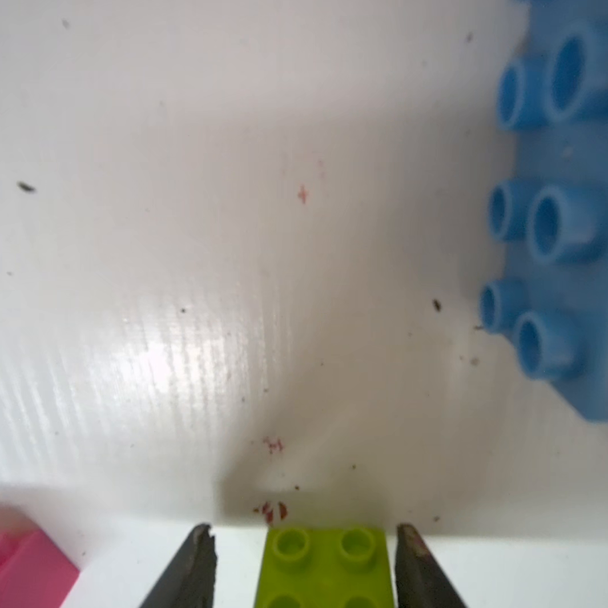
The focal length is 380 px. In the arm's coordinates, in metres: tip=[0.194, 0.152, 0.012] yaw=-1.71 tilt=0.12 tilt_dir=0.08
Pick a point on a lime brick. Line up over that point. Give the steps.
Lime brick: pixel (325, 603)
Where the gripper would land: (303, 553)
Gap right in the image ≈ 0.005 m
Gap up in the image ≈ 0.006 m, ignoring height (the point only appears below the landing spot because of the viewpoint)
Image right, in the arm's axes = (cos(yaw), sin(yaw)) = (cos(-1.71), sin(-1.71)) = (-0.139, -0.990)
Image up, in the arm's axes = (-sin(yaw), cos(yaw)) = (0.990, -0.139)
Move = gap right × image right + gap up × image up = 0.005 × (-0.139, -0.990) + 0.006 × (0.990, -0.139) = (0.005, -0.006) m
Goal = tip + move = (0.194, 0.152) + (0.005, -0.006) = (0.199, 0.146) m
Distance to move = √(0.005² + (-0.006)²) = 0.008 m
Lined up before moving (within 0.02 m)? 0.008 < 0.02, so yes
